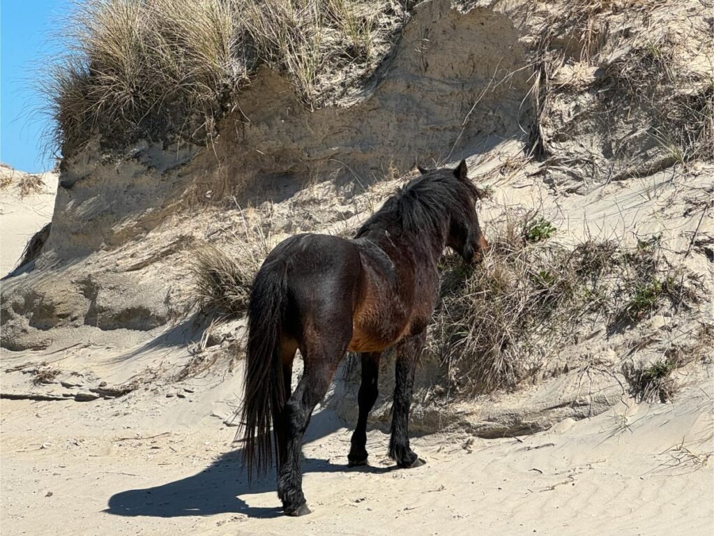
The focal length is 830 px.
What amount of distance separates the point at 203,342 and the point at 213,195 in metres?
2.48

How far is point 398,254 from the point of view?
22.1 ft

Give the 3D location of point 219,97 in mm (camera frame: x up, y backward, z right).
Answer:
(2259, -10961, -1815)

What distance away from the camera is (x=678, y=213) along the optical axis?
7.56m

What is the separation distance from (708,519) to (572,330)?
8.26 feet

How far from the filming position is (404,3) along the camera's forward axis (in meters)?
10.9

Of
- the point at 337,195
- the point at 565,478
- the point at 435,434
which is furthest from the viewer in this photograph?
the point at 337,195

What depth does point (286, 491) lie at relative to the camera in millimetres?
5594

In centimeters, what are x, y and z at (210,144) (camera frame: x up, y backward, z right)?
(166, -1109, -197)

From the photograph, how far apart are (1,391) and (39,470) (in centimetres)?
319

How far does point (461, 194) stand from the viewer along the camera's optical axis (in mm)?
7523

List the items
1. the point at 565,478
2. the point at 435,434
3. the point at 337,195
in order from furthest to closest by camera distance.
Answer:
the point at 337,195 → the point at 435,434 → the point at 565,478

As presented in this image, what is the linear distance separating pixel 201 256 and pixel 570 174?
14.0ft

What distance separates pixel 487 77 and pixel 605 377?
4.62 metres

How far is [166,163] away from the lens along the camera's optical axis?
37.2ft

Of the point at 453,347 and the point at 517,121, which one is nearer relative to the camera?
the point at 453,347

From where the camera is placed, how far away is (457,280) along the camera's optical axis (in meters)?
7.75

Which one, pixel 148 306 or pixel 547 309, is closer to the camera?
pixel 547 309

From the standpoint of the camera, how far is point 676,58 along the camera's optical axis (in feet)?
28.4

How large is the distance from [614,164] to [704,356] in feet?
9.40

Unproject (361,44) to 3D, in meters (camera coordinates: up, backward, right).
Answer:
(2.92, -10.83, 0.06)

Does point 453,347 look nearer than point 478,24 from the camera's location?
Yes

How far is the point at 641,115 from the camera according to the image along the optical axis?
8.65 meters
